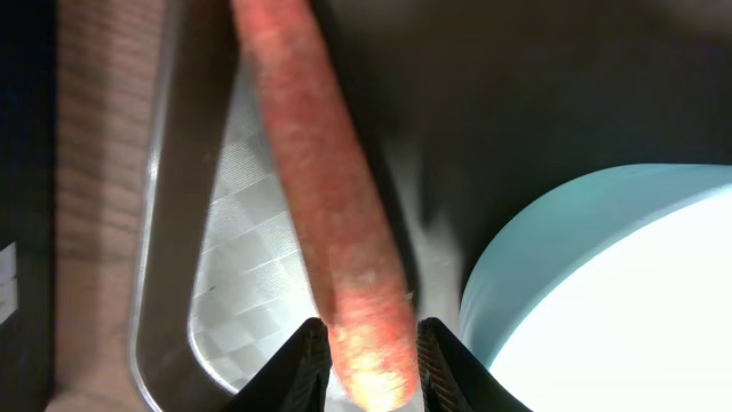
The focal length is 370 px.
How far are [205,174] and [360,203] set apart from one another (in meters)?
0.052

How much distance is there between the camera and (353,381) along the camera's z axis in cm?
10.0

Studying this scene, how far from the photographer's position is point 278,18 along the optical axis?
0.260 ft

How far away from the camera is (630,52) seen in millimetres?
100

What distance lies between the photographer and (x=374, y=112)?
4.11 inches

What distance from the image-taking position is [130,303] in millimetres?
128

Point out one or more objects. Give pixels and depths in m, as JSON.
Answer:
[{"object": "orange carrot", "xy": [333, 195], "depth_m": 0.088}]

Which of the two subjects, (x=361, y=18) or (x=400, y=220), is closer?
(x=361, y=18)

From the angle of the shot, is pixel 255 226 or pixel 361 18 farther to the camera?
pixel 255 226

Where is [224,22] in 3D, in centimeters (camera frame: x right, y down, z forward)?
(-3.7, -4.8, 9.5)

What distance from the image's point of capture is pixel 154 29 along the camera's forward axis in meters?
0.096

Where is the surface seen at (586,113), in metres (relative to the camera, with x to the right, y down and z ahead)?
(0.062, -0.027, 0.106)

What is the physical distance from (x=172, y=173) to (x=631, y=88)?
0.441 ft

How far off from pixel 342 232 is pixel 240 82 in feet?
0.166

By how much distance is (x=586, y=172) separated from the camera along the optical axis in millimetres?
112

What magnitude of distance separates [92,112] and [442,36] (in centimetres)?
10.0

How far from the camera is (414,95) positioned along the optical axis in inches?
4.05
